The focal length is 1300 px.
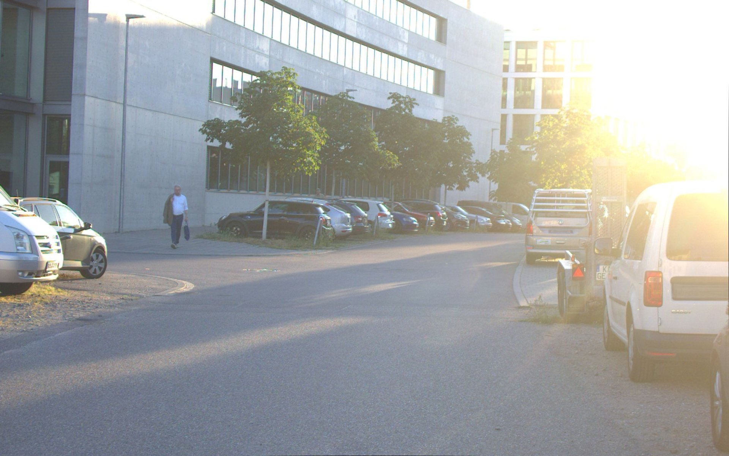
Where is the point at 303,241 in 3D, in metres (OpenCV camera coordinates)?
(-1.85, 0.59, 41.31)

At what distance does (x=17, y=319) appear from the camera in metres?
17.1

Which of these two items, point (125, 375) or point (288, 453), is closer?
point (288, 453)

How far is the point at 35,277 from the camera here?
61.3ft

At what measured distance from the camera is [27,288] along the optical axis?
20291mm

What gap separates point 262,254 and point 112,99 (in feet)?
27.1

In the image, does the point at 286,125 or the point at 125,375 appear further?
the point at 286,125

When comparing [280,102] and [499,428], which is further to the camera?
[280,102]

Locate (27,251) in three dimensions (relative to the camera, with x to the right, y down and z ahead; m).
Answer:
(-4.78, 0.40, 18.59)

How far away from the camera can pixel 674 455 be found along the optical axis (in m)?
8.42

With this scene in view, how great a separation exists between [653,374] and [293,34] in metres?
51.4

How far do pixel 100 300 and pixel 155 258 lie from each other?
42.9 feet

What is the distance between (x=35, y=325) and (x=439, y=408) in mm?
7939

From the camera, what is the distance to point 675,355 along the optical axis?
10923 mm

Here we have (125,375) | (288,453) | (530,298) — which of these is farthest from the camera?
(530,298)

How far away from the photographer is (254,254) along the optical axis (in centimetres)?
3650

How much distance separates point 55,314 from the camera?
58.7 ft

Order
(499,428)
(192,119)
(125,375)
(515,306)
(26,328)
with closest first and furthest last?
1. (499,428)
2. (125,375)
3. (26,328)
4. (515,306)
5. (192,119)

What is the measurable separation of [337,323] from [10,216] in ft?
16.6

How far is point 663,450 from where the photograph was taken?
8.62 metres

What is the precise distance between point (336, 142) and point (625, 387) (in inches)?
1195

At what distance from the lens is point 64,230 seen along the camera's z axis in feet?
64.8

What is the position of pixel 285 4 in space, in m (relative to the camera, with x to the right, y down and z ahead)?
(-3.53, -10.02, 60.09)
